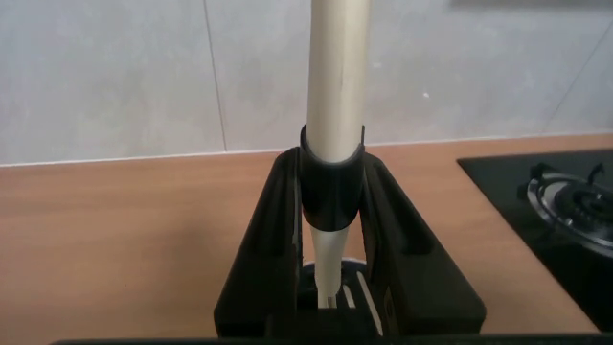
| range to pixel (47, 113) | 21.3 inches |
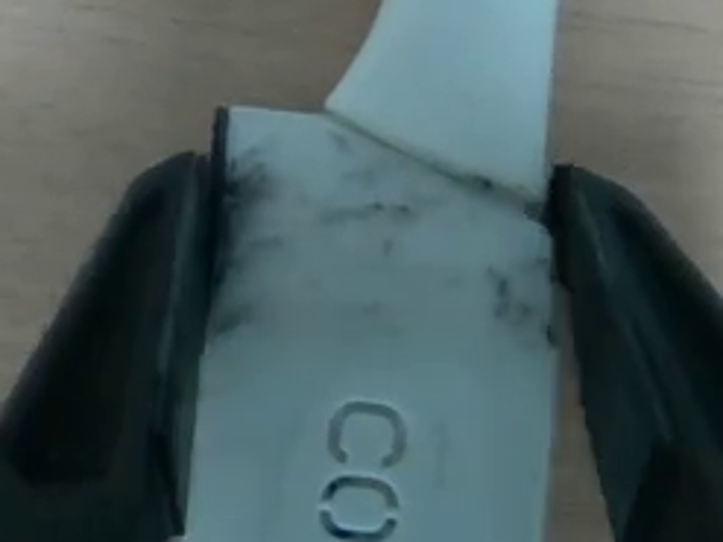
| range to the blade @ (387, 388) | 4.5 inches |
